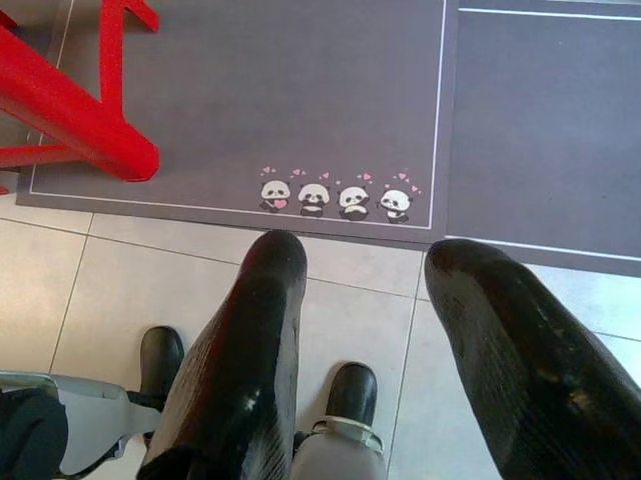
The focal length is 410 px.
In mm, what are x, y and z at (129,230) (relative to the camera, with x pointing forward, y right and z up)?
(703, -332, 9)

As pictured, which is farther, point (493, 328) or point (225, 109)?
point (225, 109)

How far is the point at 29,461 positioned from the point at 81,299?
45.0 centimetres

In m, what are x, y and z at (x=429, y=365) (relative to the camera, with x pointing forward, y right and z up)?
(0.617, 0.166, -0.199)

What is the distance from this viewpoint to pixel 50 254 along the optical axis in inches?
28.00

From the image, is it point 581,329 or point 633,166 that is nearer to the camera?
point 581,329

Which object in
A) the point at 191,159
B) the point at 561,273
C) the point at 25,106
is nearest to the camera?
the point at 25,106

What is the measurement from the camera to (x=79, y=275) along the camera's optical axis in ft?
2.29

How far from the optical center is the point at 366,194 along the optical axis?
662 millimetres

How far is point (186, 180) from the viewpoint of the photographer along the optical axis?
2.299 feet

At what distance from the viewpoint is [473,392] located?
8.0 cm

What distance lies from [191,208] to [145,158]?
0.11 meters

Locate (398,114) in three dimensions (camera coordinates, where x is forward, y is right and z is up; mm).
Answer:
(681, 131, 204)

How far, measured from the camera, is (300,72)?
71.3 centimetres

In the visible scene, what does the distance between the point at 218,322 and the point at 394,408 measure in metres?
0.62

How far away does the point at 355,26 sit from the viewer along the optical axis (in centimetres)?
72.1

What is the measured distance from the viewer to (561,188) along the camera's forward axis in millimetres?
638

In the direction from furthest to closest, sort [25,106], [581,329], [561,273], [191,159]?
[191,159], [561,273], [25,106], [581,329]

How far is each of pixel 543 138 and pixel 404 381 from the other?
0.45 meters

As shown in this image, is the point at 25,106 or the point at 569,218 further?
the point at 569,218

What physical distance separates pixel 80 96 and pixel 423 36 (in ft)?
1.81

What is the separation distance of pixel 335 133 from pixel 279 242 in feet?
2.04

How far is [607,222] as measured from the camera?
2.048ft
